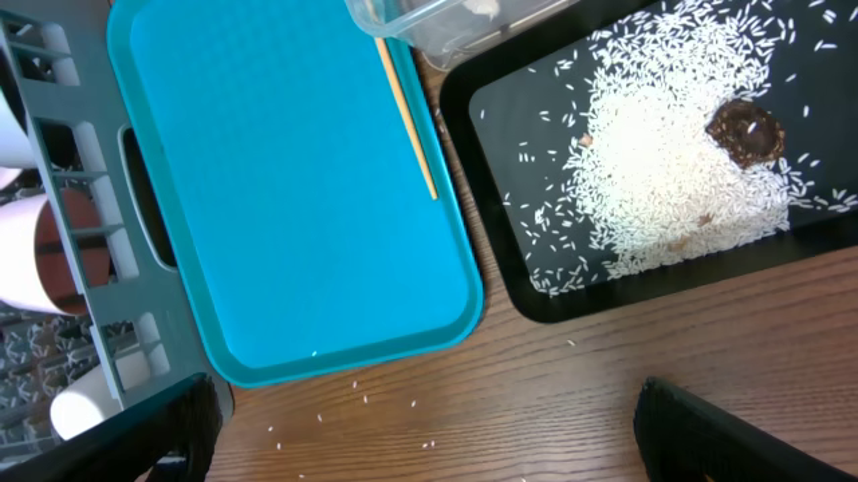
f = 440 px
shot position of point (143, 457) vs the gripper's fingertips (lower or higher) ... Lower
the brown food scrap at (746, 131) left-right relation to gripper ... Right
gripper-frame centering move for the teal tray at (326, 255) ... Left 9.1 cm, down 10.5 cm
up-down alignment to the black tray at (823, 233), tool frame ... Down 3.2 cm
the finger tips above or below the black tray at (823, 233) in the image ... Below
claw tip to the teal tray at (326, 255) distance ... 31.3 cm
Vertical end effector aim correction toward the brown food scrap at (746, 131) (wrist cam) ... Up
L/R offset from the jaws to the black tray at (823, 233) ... Right 23.6 cm
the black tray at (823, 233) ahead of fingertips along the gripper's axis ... 16.4 cm
